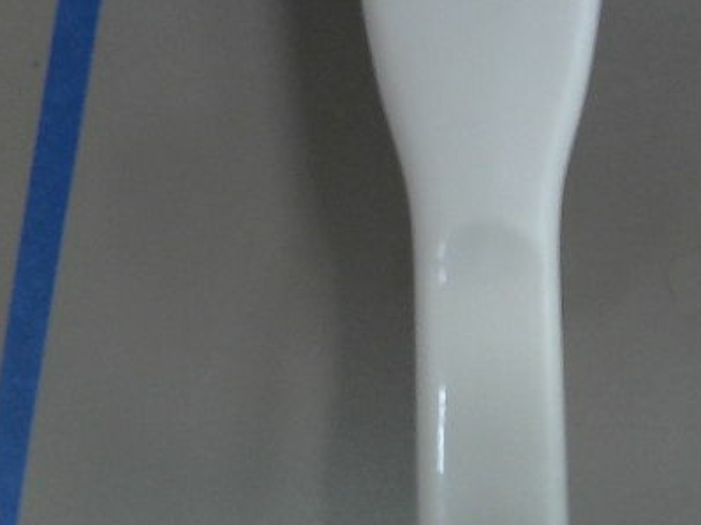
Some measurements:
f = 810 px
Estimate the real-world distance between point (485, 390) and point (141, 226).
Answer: 10.9 cm
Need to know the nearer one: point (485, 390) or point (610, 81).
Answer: Point (485, 390)
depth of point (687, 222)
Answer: 19.7 cm
